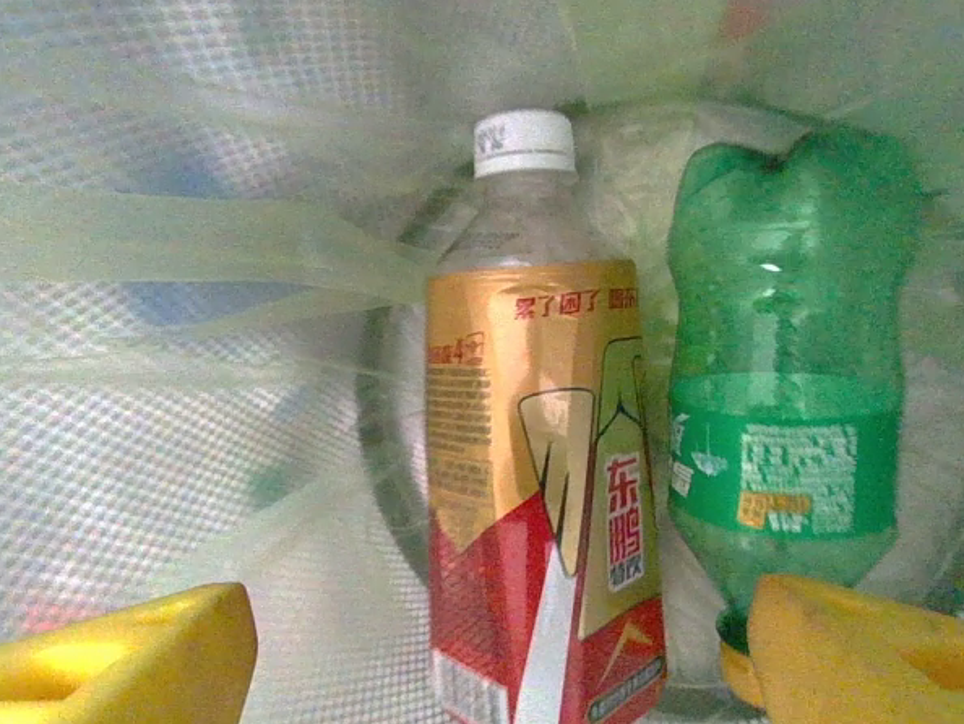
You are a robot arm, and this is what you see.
Discarding the one that sits higher in the picture, which of the green bottle seen at (x=786, y=370) or the red-and-gold bottle seen at (x=542, y=517) is kept?
A) the red-and-gold bottle
B) the green bottle
A)
After turning this image a quarter turn clockwise, is the red-and-gold bottle seen at (x=542, y=517) below or above the green bottle seen at (x=786, y=370)?
A) below
B) above
B)
Which has fewer pixel columns between it and the image's right edge: the red-and-gold bottle seen at (x=542, y=517) or the green bottle seen at (x=786, y=370)?
A) the red-and-gold bottle
B) the green bottle
B)
With a gradient filter shading the upper part of the frame, which of the green bottle seen at (x=786, y=370) or the red-and-gold bottle seen at (x=542, y=517) receives heavier shading?
A) the red-and-gold bottle
B) the green bottle
B)
